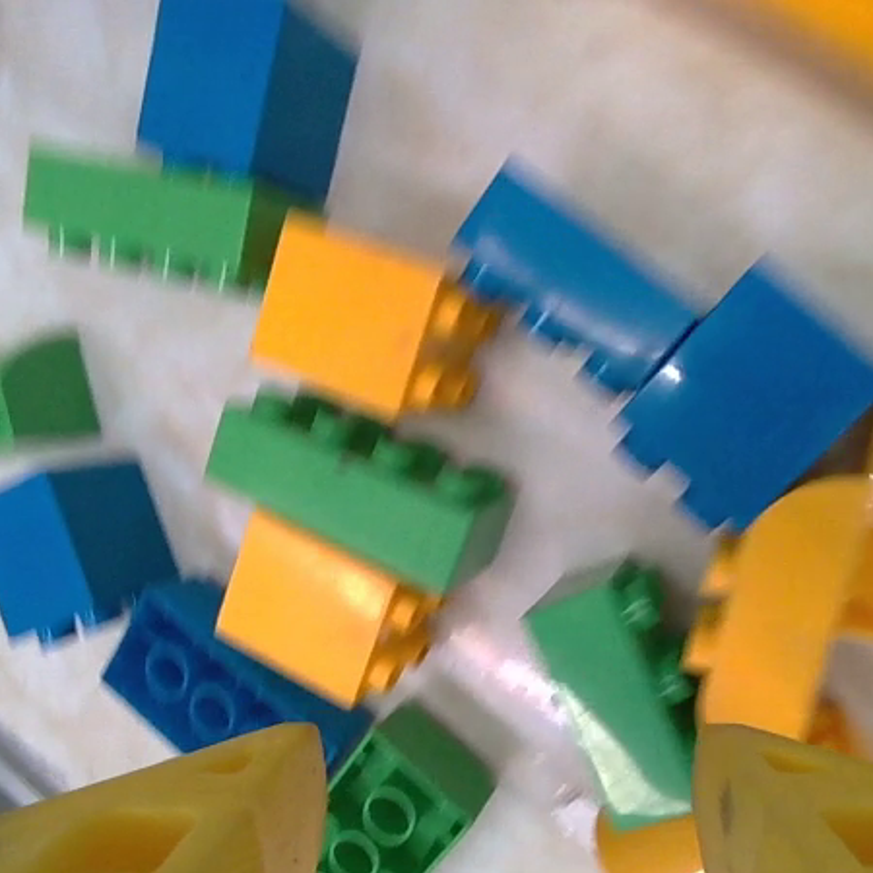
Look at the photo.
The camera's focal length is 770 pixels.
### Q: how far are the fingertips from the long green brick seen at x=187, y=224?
About 138 mm.

